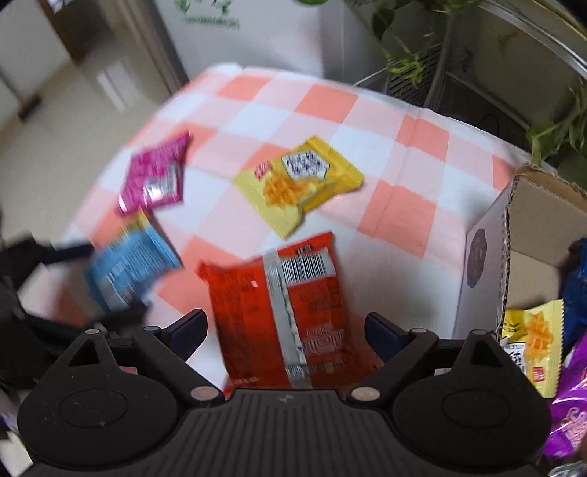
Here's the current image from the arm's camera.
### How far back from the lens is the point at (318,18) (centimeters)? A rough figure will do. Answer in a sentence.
The range from the camera to the point at (318,18) is 21 centimeters.

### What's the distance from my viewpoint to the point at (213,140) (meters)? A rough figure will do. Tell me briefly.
The depth of the point at (213,140) is 0.25 meters.

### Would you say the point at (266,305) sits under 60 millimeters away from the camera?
no

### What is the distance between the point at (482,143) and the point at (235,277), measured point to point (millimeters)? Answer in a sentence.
A straight line from the point at (482,143) to the point at (235,277) would be 290 millimeters long.

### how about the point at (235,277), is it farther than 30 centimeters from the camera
no

